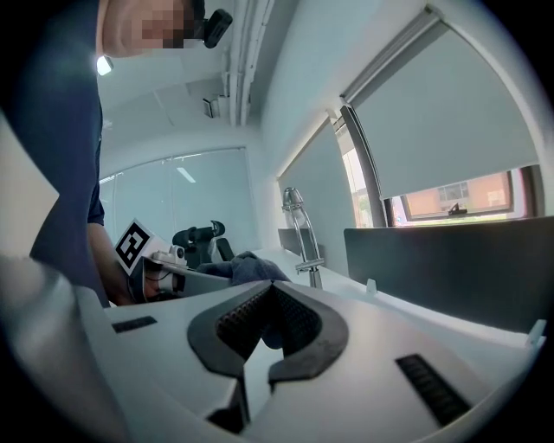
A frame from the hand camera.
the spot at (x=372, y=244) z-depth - 39.7cm
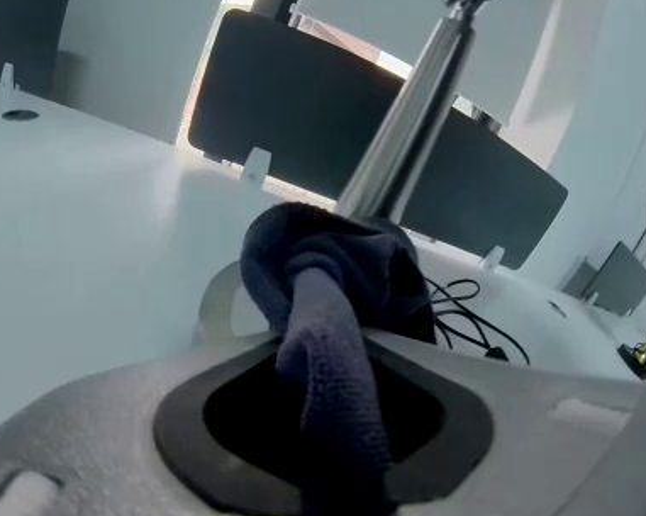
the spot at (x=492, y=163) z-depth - 41.0cm
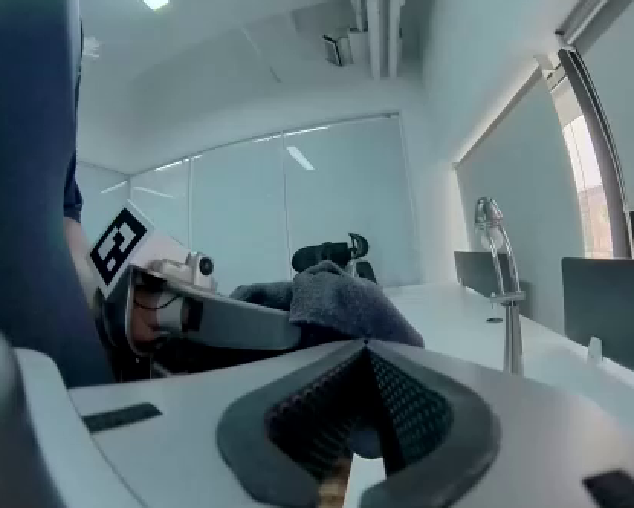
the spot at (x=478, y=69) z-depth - 73.6cm
